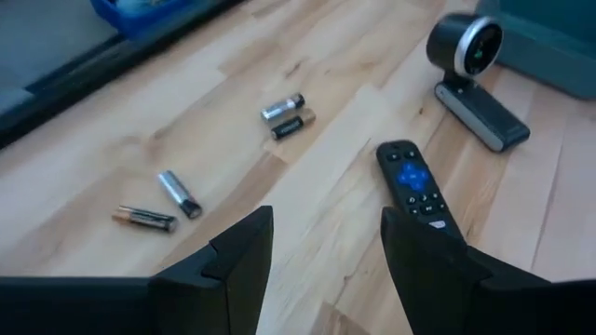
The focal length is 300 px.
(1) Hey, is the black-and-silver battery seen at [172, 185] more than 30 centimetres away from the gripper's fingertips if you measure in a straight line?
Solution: No.
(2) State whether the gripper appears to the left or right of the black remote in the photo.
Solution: left
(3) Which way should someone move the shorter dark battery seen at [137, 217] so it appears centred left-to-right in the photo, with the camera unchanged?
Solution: right
